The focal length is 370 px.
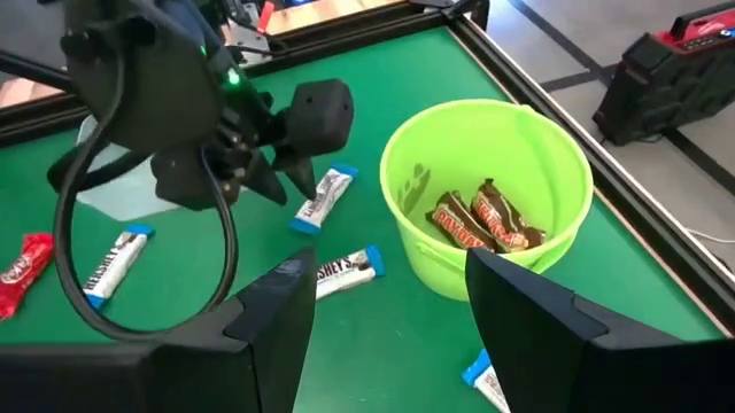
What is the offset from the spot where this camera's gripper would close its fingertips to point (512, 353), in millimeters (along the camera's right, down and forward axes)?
(22, 14, -27)

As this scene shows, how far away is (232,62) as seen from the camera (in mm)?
260

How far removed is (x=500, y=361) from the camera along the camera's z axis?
0.289ft

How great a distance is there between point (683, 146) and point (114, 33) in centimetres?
190.8

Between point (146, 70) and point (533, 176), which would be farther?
point (533, 176)

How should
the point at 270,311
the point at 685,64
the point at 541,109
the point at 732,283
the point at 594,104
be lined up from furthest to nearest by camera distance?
1. the point at 594,104
2. the point at 685,64
3. the point at 541,109
4. the point at 732,283
5. the point at 270,311

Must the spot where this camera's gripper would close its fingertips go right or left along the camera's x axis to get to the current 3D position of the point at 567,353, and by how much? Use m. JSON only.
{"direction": "right", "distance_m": 0.025}

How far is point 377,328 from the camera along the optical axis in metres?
0.32

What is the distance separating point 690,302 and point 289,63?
1.792ft

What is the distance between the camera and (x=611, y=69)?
177.6 centimetres

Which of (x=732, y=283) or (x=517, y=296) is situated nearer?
(x=517, y=296)

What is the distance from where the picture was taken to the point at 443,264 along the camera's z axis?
0.24m

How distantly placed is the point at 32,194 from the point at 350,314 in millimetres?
434

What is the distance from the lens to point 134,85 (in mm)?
173

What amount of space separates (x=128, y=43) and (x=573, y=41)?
7.479ft

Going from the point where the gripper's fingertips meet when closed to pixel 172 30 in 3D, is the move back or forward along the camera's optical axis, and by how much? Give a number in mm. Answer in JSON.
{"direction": "forward", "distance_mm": 56}

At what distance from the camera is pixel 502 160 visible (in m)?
0.33

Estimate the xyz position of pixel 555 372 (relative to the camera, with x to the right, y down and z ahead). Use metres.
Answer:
(0.035, 0.031, 0.068)

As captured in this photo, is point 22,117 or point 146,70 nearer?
point 146,70

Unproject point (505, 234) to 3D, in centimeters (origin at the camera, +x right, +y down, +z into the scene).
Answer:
(11.8, 2.5, 31.4)

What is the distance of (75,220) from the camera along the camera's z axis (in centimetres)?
42.4

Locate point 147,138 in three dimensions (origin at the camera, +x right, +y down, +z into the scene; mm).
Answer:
(-111, -34, 188)

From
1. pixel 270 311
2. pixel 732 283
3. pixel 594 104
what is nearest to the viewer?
pixel 270 311

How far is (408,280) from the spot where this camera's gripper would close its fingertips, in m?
0.24

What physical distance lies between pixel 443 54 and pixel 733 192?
145.3 cm

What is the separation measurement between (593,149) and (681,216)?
1.25 metres

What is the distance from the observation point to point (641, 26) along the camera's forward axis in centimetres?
196.0
